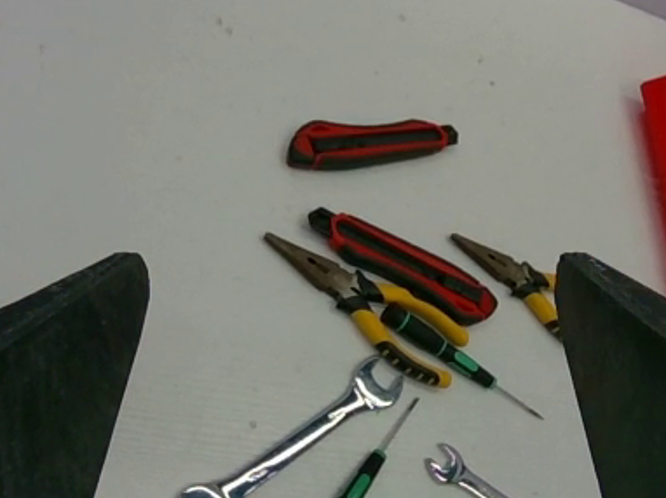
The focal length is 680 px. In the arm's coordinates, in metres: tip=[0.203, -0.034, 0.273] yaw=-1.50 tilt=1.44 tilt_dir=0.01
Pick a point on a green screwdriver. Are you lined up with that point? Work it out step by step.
Green screwdriver: at (400, 321)
Going straight down, the gripper lands at: (151, 465)
Gap right in the image: about 0.152 m
Gap up in the image: about 0.104 m
Image right, in the arm's axes = (cos(yaw), sin(yaw)) = (cos(-1.50), sin(-1.50)) = (0.071, -0.997)
Image up, in the arm's axes = (-sin(yaw), cos(yaw)) = (0.997, 0.071)
Move = gap right * image right + gap up * image up = 0.152 * (0.071, -0.997) + 0.104 * (0.997, 0.071) = (0.114, -0.144) m
New position = tip + move = (0.203, -0.034) + (0.114, -0.144) = (0.317, -0.178) m
Length of the move = sqrt(0.114^2 + (-0.144)^2) = 0.184 m
Lined up (within 0.02 m)? 0.184 >= 0.02, so no
